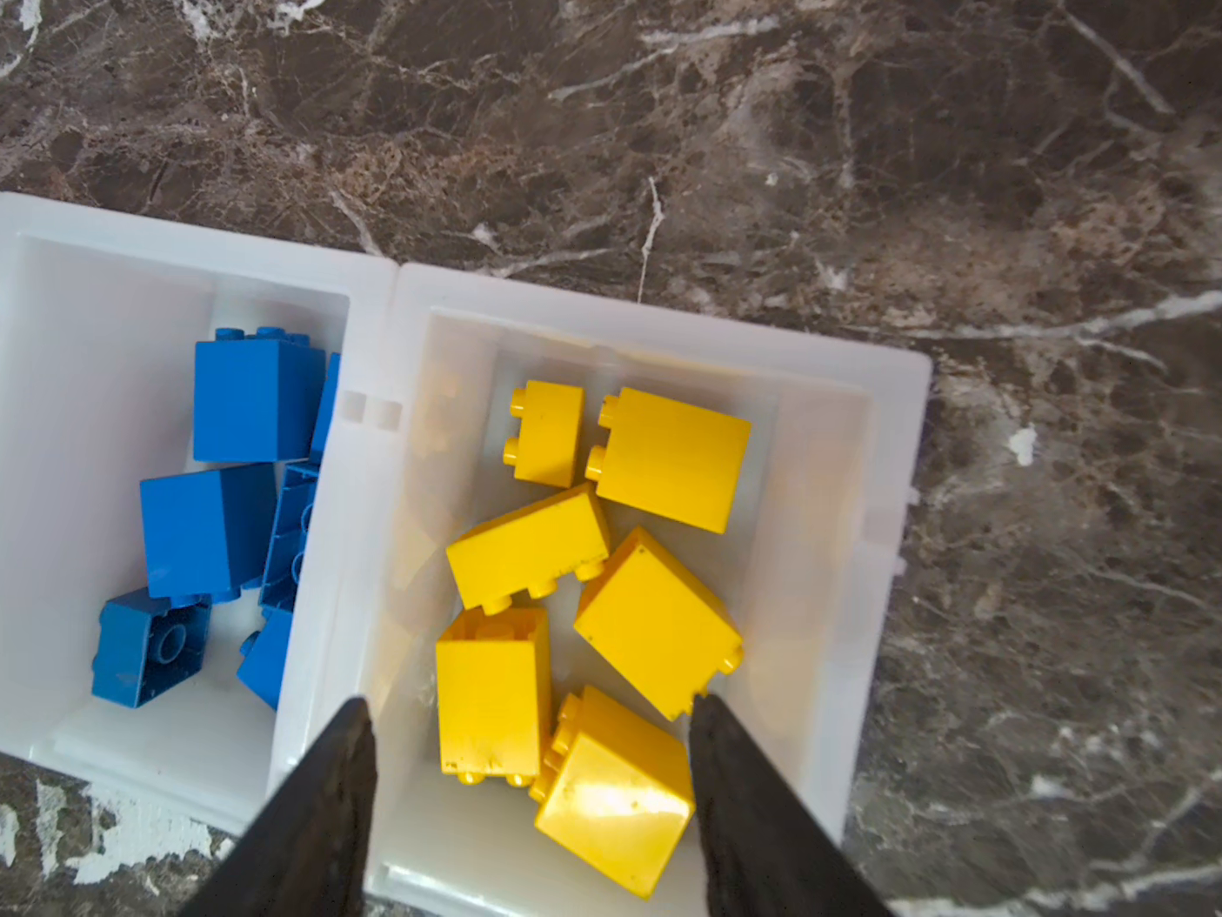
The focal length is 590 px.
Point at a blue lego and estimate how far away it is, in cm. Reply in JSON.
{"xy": [153, 639], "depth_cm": 21.0}
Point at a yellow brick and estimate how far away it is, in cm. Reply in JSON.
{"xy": [657, 625], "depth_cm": 17.3}
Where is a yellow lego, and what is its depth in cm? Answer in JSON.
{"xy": [611, 792], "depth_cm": 17.4}
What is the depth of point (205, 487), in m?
0.20
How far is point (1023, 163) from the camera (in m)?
0.19
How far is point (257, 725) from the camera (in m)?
0.22
